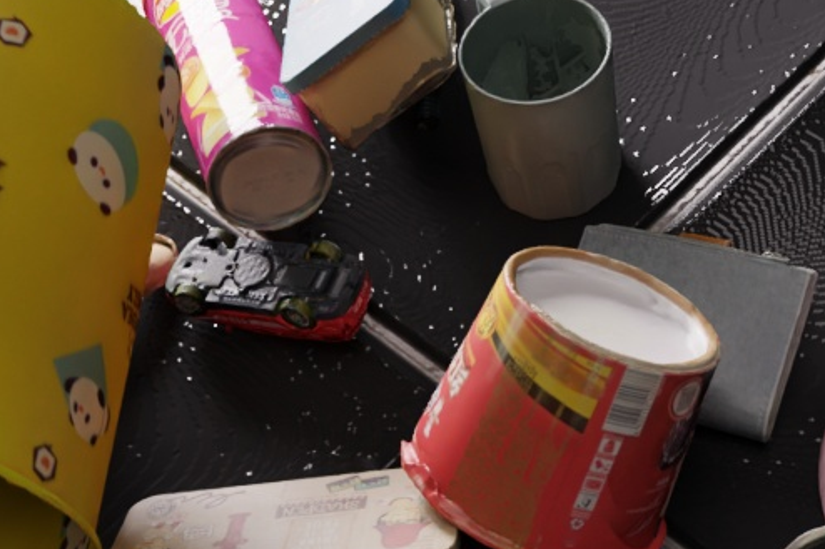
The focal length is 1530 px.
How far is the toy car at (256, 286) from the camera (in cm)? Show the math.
Edge pixels: (166, 278), (371, 296)
Actual size: about 11.5 cm
Apparent size = sqrt((371 - 166)^2 + (296 - 278)^2) = 206 px
Distance = focal length * actual size / apparent size = 1530 * 11.5 / 206 = 85.4 cm
